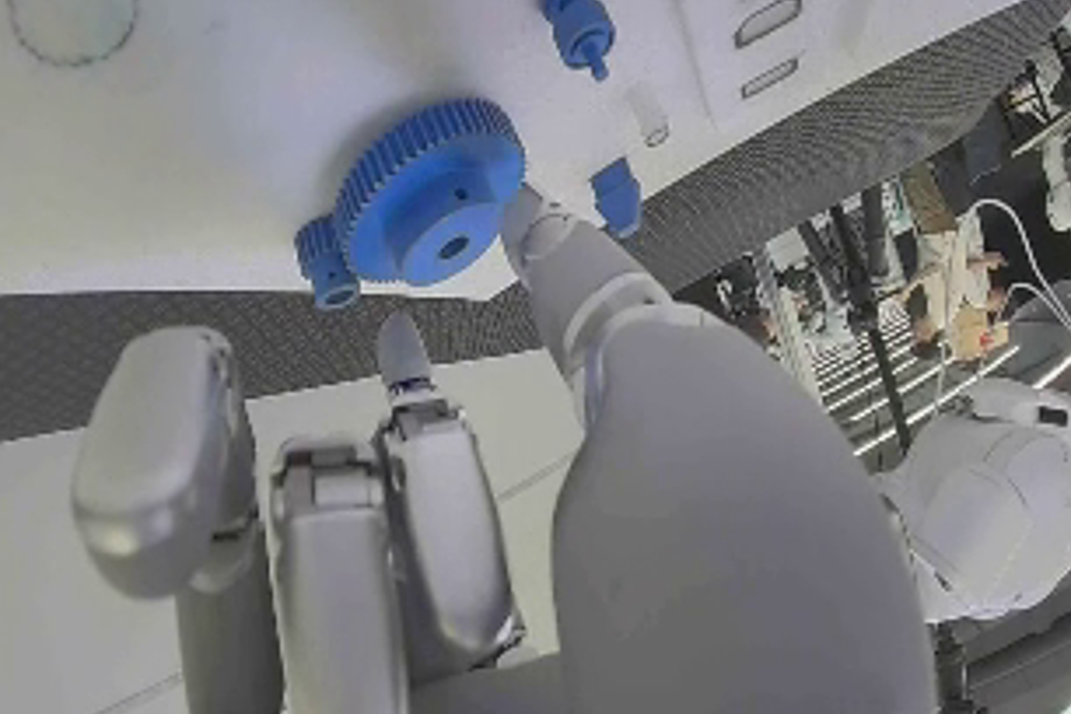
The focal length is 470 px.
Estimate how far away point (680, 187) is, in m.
0.26
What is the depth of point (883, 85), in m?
0.22
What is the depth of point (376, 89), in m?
0.10
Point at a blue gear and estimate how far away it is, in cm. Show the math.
Position in the image: (428, 194)
Edge pixels: (355, 271), (506, 120)
Size in the image = √((506 - 355)² + (271 - 120)²) = 214 px
Real size ≈ 6.0 cm
Distance = focal length · real size / size in the image = 470 · 6.0 / 214 = 13.2 cm
